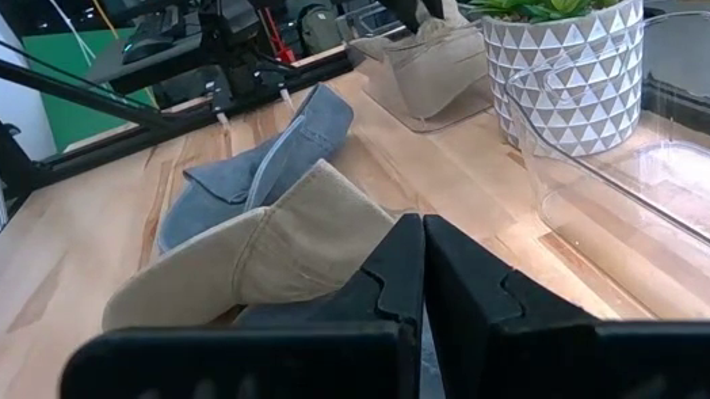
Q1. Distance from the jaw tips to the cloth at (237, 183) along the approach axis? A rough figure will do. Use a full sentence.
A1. The approach-axis offset between the TCP and the cloth at (237, 183) is 35 cm.

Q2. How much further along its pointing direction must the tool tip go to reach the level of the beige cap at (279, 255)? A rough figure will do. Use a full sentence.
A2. Ignoring sideways offset, the beige cap at (279, 255) is ahead of the fingertips along the gripper's pointing direction by 12 cm.

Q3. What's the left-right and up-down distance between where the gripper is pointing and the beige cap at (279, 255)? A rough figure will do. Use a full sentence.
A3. For the TCP to aim directly at the beige cap at (279, 255), the required in-plane correction is 7 cm to the left and 9 cm down.

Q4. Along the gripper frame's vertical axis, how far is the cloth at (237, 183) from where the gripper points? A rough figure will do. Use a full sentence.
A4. The gripper's vertical error to the cloth at (237, 183), expressed in its own frame, is 14 cm down.

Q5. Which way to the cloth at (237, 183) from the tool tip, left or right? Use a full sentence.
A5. In the photo, the cloth at (237, 183) is found to the left of the gripper.

